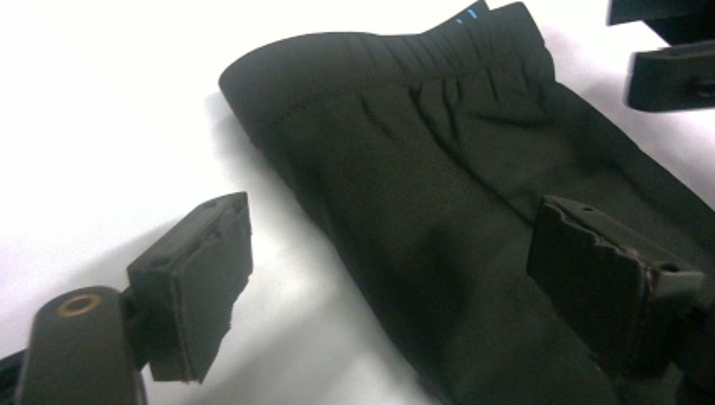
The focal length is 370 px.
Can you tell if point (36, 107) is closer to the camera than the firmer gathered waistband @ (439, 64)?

Yes.

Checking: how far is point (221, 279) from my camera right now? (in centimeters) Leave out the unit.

7.6

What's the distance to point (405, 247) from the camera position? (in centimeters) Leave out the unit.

11.6

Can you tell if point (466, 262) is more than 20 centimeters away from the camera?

No.

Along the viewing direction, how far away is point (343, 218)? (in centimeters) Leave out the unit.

11.2

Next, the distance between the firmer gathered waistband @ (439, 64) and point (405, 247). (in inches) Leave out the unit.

3.9

